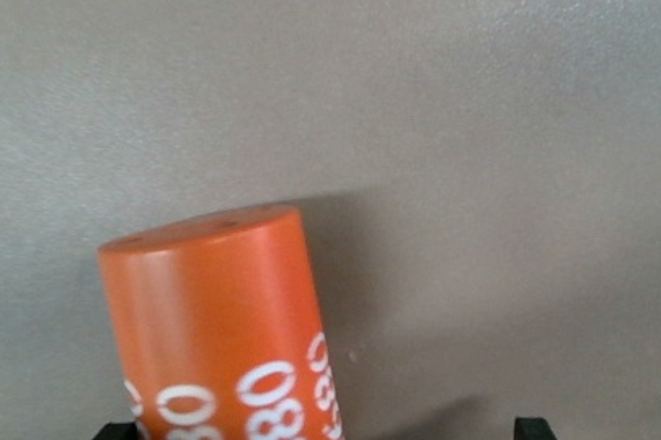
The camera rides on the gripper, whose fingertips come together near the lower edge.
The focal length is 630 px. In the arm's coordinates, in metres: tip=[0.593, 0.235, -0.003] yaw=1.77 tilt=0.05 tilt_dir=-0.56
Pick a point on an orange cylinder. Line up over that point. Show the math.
Orange cylinder: pixel (211, 294)
Where the gripper would land: (331, 434)
Error right in the picture ~ -0.019 m
Error up in the picture ~ 0.048 m
Picture right, in the arm's axes = (cos(yaw), sin(yaw)) = (cos(1.77), sin(1.77)) = (-0.198, 0.980)
Picture up, in the arm's axes = (-sin(yaw), cos(yaw)) = (-0.980, -0.198)
Move = error right * picture right + error up * picture up = -0.019 * (-0.198, 0.980) + 0.048 * (-0.980, -0.198) = (-0.043, -0.028) m
New position = tip + move = (0.593, 0.235) + (-0.043, -0.028) = (0.550, 0.207) m
Length of the move = sqrt((-0.043)**2 + (-0.028)**2) = 0.051 m
Lined up before the move (within 0.02 m)? 0.051 >= 0.02, so no
